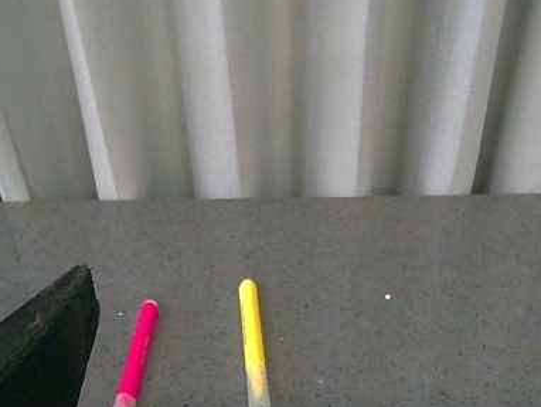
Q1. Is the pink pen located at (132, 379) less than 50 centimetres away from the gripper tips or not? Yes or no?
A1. yes

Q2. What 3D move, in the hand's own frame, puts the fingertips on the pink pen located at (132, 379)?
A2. left by 11.4 centimetres, down by 28.4 centimetres, forward by 20.5 centimetres

